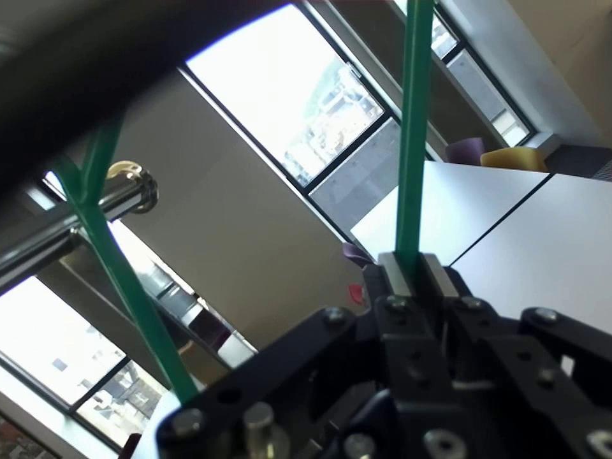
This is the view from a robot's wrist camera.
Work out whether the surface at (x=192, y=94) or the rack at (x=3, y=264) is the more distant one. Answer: the surface at (x=192, y=94)
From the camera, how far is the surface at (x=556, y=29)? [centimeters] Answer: 277.2 cm
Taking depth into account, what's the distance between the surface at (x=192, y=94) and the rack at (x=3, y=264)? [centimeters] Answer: 336.3 cm
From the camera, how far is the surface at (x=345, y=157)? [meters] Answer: 3.723 m
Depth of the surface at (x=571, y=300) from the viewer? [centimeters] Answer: 111.6 cm
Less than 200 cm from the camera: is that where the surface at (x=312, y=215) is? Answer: no
